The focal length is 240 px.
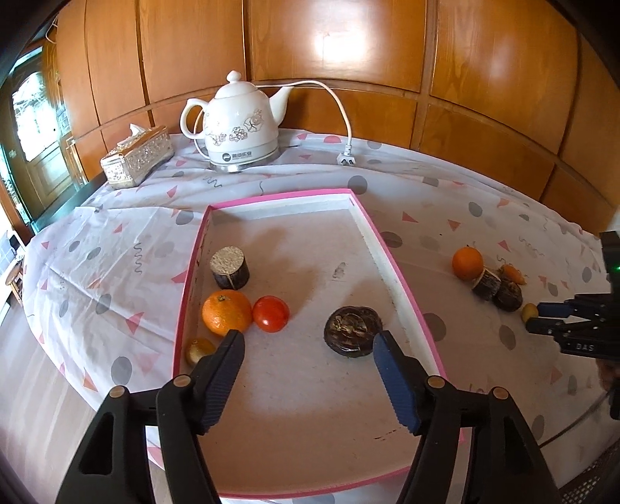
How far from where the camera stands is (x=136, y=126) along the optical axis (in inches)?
15.46

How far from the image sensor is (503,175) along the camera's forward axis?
1.259 ft

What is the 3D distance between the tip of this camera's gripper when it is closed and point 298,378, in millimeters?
60

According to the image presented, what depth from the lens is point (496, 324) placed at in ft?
0.643

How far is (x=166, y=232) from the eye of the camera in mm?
294

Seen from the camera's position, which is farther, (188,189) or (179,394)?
(188,189)

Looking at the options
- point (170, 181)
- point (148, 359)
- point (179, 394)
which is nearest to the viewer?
point (179, 394)

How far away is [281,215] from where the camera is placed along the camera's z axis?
0.988 ft

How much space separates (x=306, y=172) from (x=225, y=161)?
169mm

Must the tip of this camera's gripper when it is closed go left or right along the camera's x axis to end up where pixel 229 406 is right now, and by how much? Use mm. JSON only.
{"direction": "left", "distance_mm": 58}

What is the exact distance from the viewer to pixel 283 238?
0.890ft

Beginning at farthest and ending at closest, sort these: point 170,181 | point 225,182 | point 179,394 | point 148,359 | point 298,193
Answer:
point 170,181
point 225,182
point 298,193
point 148,359
point 179,394

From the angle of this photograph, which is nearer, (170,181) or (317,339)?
(317,339)

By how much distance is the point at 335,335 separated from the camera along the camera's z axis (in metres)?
0.171

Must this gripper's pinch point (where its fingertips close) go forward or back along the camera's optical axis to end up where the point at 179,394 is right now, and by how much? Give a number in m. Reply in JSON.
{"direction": "back", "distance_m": 0.069}

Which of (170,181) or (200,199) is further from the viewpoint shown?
(170,181)

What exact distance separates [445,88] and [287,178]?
1.239 feet

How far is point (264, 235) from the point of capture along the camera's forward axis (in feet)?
0.906

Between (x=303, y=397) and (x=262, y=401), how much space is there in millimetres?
30

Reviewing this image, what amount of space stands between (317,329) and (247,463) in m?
0.123

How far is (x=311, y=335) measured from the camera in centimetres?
19.1

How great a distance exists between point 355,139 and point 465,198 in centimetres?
25.3

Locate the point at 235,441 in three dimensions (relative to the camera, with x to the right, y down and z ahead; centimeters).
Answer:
(-5.2, 12.1, 13.2)

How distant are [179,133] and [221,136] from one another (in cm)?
34.0

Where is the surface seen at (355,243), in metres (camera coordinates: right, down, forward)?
(0.054, -0.031, 0.265)

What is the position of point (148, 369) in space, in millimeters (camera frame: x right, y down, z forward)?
(-143, 89, 164)

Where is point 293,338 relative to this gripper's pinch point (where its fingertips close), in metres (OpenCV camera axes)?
(-0.012, 0.021, 0.059)
